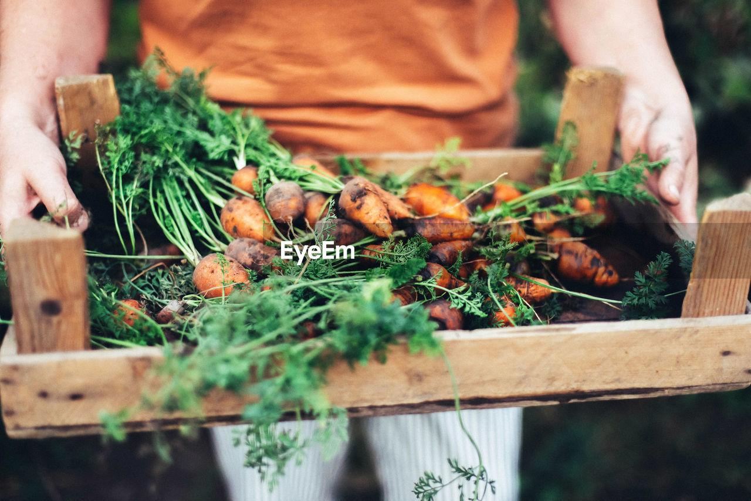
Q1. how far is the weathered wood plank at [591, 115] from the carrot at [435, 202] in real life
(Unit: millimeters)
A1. 184

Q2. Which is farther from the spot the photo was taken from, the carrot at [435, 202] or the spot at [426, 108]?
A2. spot at [426, 108]

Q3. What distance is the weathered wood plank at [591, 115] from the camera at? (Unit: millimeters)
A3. 594

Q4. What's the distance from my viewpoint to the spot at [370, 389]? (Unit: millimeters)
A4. 418

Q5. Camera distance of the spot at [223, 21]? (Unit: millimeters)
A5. 582

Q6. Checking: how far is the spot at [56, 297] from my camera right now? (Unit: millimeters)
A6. 386

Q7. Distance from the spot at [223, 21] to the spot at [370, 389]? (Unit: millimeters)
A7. 345

